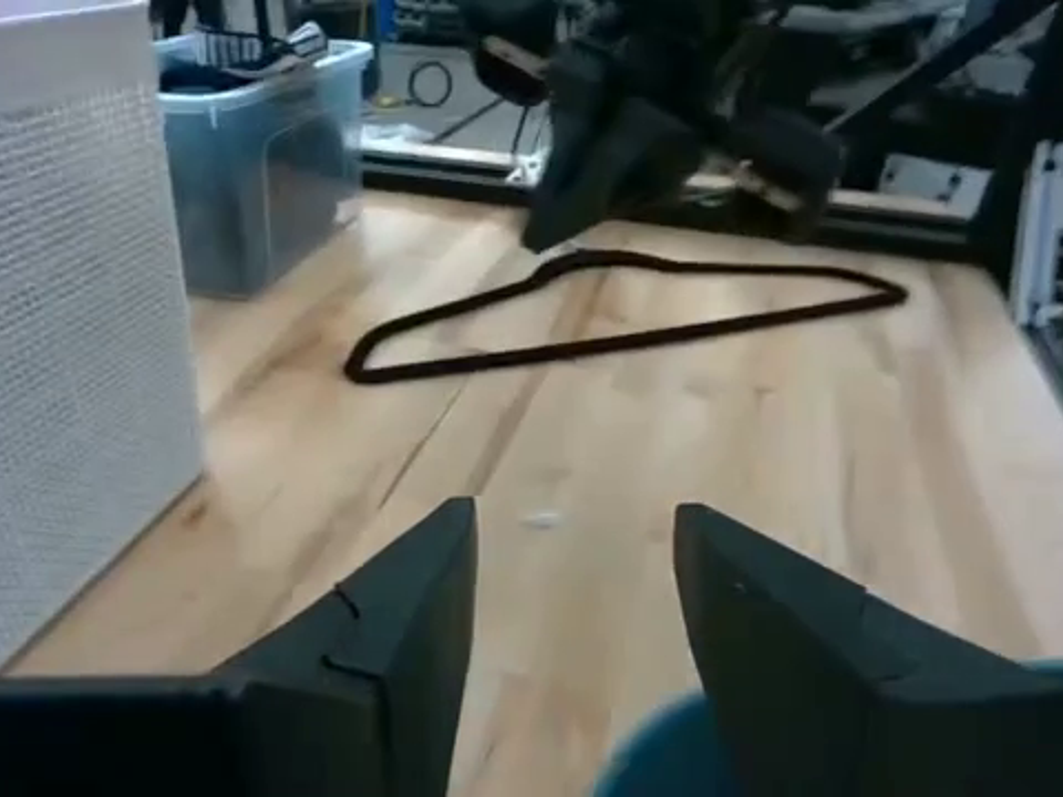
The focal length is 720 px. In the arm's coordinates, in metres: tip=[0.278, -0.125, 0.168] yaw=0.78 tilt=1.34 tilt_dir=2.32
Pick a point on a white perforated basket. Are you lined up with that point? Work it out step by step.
White perforated basket: pixel (1, 435)
Going straight down, the gripper lands: below the picture
Error right in the picture: about -0.188 m
Error up in the picture: about 0.133 m
Picture right, in the arm's axes = (cos(yaw), sin(yaw)) = (cos(0.78), sin(0.78)) = (0.711, 0.703)
Picture up, in the arm's axes = (-sin(yaw), cos(yaw)) = (-0.703, 0.711)
Move = error right * picture right + error up * picture up = -0.188 * (0.711, 0.703) + 0.133 * (-0.703, 0.711) = (-0.227, -0.038) m
Goal = tip + move = (0.278, -0.125) + (-0.227, -0.038) = (0.051, -0.163) m
Length of the move = sqrt((-0.227)^2 + (-0.038)^2) = 0.230 m
Lined up (within 0.02 m)? 0.230 >= 0.02, so no
